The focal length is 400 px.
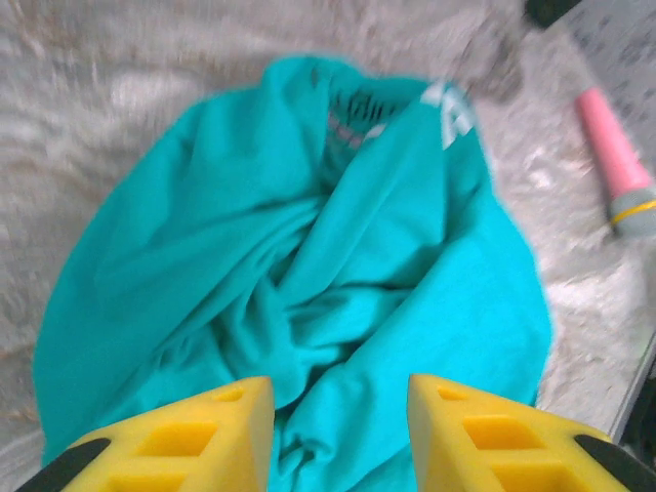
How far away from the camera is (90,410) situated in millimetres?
139

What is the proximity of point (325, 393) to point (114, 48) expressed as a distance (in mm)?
222

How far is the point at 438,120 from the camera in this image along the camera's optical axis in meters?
0.21

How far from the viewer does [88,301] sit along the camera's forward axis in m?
0.15

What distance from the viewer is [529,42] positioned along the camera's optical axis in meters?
0.46

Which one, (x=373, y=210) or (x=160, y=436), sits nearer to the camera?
(x=160, y=436)

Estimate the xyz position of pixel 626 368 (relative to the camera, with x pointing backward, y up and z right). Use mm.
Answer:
(-374, -115, 276)

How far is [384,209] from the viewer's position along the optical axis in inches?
7.31

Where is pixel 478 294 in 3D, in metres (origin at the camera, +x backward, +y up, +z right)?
(-0.197, -0.024, 0.071)

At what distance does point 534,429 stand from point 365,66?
0.31m

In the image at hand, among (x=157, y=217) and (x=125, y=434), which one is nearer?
(x=125, y=434)

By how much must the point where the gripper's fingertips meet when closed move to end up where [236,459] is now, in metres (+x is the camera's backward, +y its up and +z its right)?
(0.029, 0.001, -0.017)

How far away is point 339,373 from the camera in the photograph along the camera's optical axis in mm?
174

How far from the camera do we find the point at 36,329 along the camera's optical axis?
0.18 metres

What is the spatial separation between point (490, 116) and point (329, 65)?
215 mm

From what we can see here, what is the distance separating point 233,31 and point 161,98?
0.253ft

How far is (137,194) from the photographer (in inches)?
6.56

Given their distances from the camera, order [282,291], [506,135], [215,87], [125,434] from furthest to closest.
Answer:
[506,135] > [215,87] > [282,291] > [125,434]

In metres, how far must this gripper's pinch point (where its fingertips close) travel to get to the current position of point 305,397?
0.09

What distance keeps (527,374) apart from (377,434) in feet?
0.30

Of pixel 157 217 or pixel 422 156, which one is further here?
pixel 422 156

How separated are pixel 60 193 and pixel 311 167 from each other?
124 mm

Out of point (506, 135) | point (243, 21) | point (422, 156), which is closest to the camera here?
point (422, 156)

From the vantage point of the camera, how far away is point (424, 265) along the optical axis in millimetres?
198

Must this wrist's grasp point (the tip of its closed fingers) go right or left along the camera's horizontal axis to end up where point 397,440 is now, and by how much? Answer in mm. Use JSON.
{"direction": "right", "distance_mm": 28}

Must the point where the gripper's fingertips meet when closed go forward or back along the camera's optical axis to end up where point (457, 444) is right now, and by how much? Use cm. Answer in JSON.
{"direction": "back", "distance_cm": 3.2}

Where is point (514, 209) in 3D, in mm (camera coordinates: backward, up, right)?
(-358, 33, 162)
